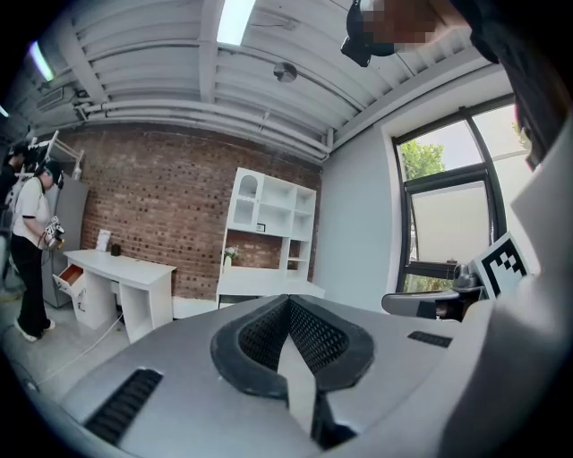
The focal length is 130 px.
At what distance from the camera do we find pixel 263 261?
1.682m

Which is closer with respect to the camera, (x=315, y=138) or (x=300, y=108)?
(x=300, y=108)

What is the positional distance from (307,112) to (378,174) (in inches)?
48.30

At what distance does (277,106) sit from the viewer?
142.7 cm

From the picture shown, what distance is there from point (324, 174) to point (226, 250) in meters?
1.834

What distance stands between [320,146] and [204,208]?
5.409 feet

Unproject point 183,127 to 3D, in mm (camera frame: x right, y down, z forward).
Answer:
(-1371, -1335, 1285)

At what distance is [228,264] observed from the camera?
1.376 metres

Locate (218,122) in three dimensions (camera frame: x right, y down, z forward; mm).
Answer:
(-816, -1266, 1272)

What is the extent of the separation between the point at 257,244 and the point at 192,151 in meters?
1.453

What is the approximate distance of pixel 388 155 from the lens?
3.705 ft

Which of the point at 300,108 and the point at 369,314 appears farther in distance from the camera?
the point at 300,108

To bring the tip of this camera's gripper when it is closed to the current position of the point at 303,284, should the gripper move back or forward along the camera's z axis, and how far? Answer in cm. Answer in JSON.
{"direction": "forward", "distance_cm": 129.3}

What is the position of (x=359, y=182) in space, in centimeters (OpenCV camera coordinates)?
(85.2, -53.9, 144.0)

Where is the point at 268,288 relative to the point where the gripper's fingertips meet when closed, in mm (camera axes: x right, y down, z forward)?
(-180, 502, 1049)

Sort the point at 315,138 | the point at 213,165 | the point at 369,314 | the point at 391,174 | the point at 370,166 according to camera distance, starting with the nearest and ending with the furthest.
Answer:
the point at 369,314
the point at 391,174
the point at 370,166
the point at 213,165
the point at 315,138

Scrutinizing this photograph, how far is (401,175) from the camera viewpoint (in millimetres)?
1158

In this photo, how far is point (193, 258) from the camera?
1338 mm

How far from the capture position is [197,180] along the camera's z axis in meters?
1.384

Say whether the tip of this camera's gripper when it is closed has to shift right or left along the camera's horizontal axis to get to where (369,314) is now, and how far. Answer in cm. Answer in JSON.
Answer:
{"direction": "right", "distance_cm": 4.2}

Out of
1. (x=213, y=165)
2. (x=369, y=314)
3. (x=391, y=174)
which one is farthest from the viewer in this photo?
(x=213, y=165)

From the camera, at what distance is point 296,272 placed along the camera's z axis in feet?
5.791

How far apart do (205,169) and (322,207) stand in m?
1.696

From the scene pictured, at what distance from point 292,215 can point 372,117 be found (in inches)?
59.25

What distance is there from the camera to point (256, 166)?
1.701 m

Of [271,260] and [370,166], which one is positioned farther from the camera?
[271,260]

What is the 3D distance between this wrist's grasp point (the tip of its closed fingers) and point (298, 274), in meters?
1.716
